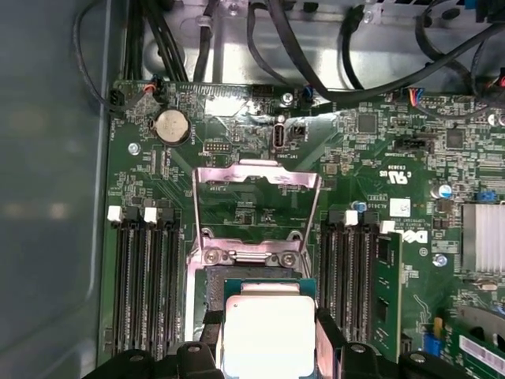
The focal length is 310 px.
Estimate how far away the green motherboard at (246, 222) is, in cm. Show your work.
Physical span ~ 22.5 cm
Edge pixels: (105, 222), (462, 222)
Apparent span = 462 - 105 = 357 px
Distance from the camera = focal length * physical span / apparent span = 310 * 22.5 / 357 = 19.5 cm
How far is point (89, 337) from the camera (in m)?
0.182
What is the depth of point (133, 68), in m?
0.212
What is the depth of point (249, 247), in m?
0.185
